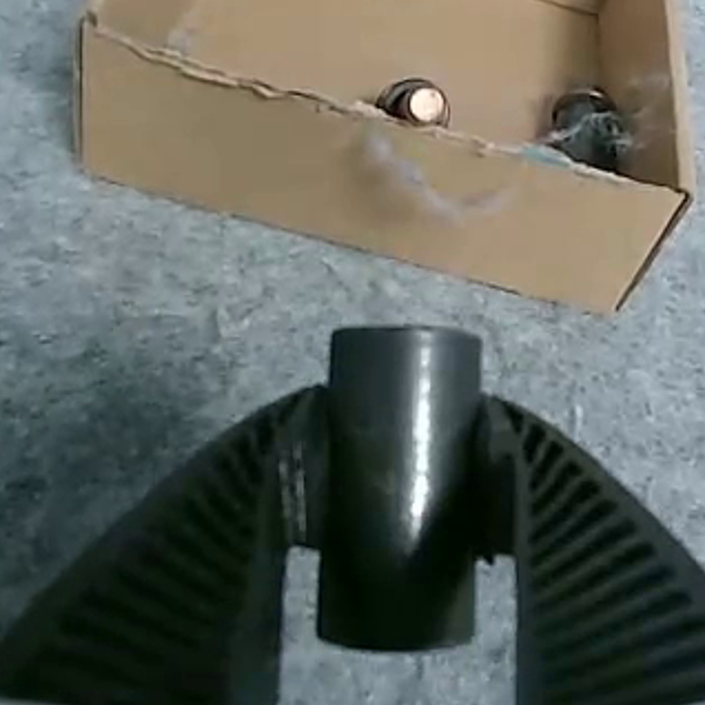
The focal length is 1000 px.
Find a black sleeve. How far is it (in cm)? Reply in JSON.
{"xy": [397, 553], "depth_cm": 11.6}
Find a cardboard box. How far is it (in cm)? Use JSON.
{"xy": [362, 171], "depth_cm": 24.5}
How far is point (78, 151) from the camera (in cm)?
25.5
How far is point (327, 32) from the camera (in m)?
0.330
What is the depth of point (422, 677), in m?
0.196
